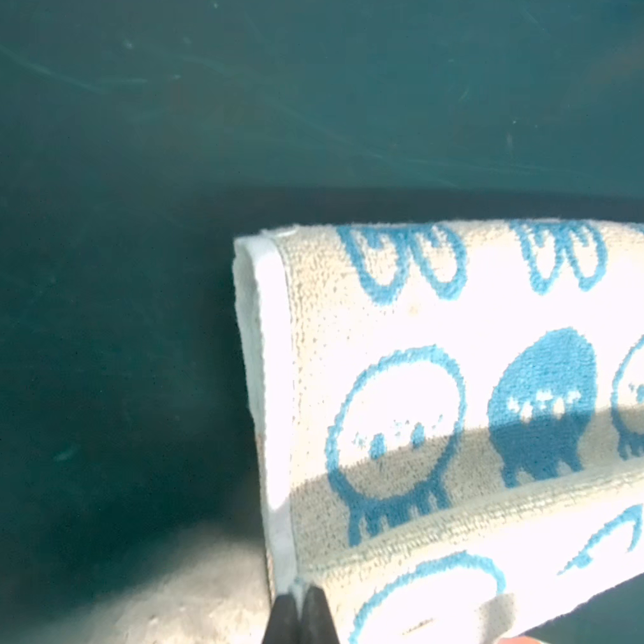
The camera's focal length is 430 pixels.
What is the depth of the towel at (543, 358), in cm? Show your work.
Physical size ≈ 11.4 cm
Edge pixels: (526, 219), (574, 607)
Size in pixels = √((574 - 526)² + (607 - 219)²) = 391 px
Distance from the camera = focal length · physical size / size in pixels = 430 · 11.4 / 391 = 12.5 cm
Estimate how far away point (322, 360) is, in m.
0.106
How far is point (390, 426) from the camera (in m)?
0.119
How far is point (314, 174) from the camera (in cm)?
12.6
